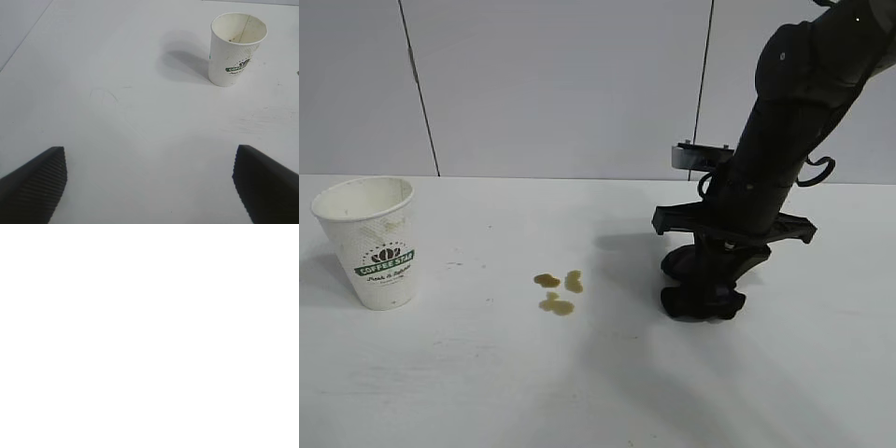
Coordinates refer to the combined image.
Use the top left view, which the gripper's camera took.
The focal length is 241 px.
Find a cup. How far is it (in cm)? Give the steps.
Pixel: (237, 49)
Edge pixels: (211, 35), (250, 60)
Size in the image = √((250 − 211)² + (60 − 35)²) = 46 px
Physical size ≈ 7.6 cm
Distance from the camera = focal length × physical size / size in the image = 241 × 7.6 / 46 = 39.8 cm
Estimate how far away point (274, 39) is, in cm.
55.5
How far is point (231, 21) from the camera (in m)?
0.42
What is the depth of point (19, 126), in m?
0.42
